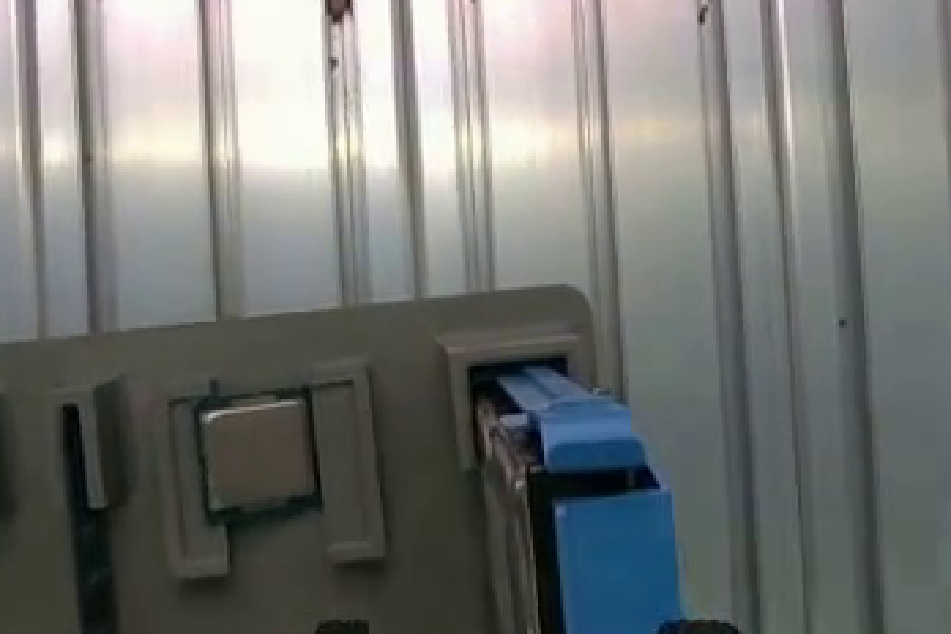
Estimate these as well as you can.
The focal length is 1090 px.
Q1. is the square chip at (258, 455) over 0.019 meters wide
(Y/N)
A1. Y

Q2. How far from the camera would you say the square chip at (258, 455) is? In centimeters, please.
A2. 32.4

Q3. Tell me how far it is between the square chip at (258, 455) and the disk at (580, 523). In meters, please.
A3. 0.161

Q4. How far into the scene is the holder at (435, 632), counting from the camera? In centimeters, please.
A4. 33.4

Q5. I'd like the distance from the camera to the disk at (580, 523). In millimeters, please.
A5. 185

